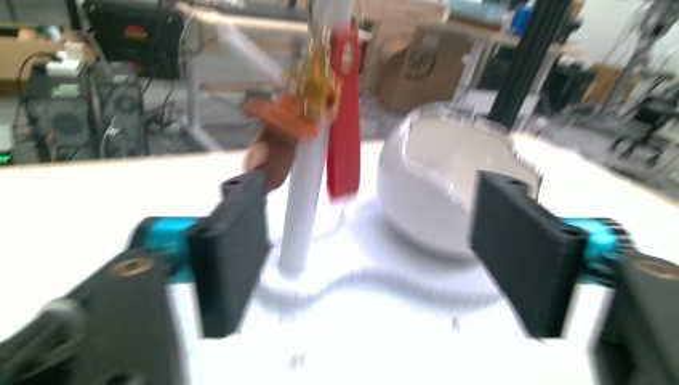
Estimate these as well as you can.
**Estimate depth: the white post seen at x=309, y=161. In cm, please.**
20.7 cm

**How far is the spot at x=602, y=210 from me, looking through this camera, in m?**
0.470 m

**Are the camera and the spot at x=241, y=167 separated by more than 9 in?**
Yep

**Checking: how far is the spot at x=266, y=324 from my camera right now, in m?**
0.222 m

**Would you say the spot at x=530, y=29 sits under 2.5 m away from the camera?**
Yep

